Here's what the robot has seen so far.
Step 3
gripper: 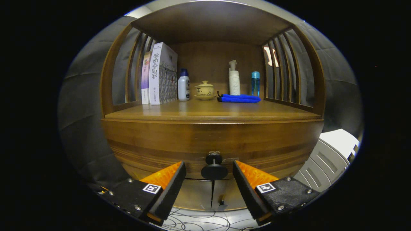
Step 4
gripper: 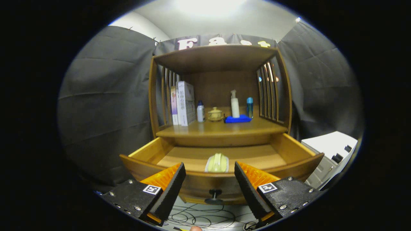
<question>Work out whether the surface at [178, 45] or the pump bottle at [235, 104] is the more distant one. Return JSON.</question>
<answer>{"value": "surface at [178, 45]"}</answer>
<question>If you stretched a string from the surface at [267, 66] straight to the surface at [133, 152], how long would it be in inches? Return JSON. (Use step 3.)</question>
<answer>{"value_in": 24.3}</answer>
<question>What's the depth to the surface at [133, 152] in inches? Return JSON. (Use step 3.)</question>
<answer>{"value_in": 6.2}</answer>
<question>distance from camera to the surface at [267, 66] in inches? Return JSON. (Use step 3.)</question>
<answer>{"value_in": 15.4}</answer>
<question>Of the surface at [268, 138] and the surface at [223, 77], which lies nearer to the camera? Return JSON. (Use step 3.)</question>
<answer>{"value": "surface at [268, 138]"}</answer>
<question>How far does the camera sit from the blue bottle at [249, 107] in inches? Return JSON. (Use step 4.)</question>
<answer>{"value_in": 22.1}</answer>
